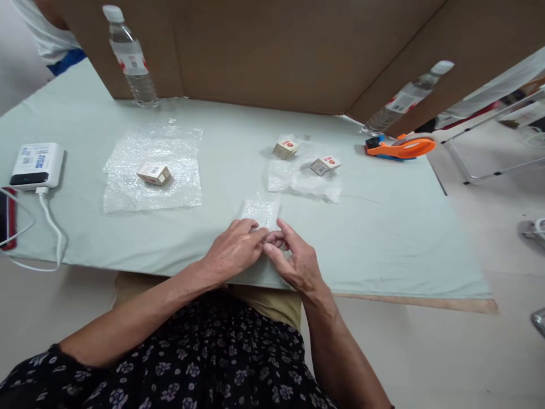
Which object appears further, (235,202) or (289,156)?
(289,156)

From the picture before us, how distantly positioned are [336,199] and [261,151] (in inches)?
10.07

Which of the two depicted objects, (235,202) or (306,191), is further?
(306,191)

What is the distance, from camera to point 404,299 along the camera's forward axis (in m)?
0.409

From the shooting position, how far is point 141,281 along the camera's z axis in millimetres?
369

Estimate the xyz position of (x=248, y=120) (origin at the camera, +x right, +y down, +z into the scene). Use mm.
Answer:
(-75, -341, 550)

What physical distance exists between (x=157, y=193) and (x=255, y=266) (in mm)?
287

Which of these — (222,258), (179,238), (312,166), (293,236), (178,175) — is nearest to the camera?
(222,258)

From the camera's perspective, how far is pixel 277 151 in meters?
0.494

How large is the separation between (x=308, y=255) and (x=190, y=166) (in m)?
0.359

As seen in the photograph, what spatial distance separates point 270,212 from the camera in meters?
0.394

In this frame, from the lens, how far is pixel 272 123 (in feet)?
1.881

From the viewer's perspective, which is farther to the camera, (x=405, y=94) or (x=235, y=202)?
(x=405, y=94)

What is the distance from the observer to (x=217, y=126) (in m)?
0.502

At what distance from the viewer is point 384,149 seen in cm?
58.9

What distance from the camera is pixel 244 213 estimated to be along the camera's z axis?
384 millimetres

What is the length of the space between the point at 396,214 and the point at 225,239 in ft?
1.421

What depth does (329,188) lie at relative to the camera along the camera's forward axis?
1.580ft

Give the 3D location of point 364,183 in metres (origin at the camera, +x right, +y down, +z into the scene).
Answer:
(0.233, -0.072, 0.532)

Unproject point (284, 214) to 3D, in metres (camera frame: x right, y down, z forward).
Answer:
(0.025, 0.031, 0.414)

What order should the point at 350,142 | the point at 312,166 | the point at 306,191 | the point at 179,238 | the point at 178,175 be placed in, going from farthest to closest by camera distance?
the point at 350,142
the point at 312,166
the point at 306,191
the point at 178,175
the point at 179,238

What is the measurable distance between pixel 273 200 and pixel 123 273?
0.438 m

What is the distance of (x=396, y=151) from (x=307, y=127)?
0.271 metres
